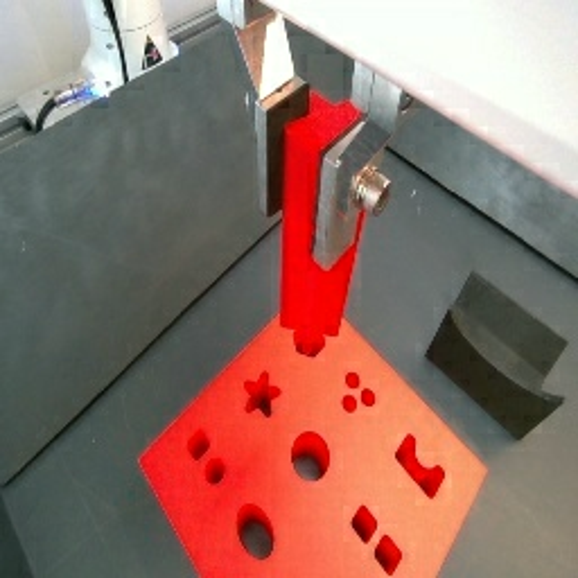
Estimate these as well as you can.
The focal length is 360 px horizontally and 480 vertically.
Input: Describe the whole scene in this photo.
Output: A metal gripper holds a long red block upright over a flat red board with holes of various shapes, including a star and ovals. A dark block with a curved face sits on the grey surface to the right. Part of a white machine with a cable shows in the top left, behind a dark grey panel.
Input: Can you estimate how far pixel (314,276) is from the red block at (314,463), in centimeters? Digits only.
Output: 23.3
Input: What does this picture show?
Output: A robot gripper is holding a red peg-like block above a red board with differently shaped holes.
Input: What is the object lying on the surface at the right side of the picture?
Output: A dark block with a curved face
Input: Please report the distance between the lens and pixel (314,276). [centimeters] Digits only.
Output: 16.7
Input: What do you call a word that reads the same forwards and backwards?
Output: A palindrome
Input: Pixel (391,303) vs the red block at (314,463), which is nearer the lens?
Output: red block at (314,463)
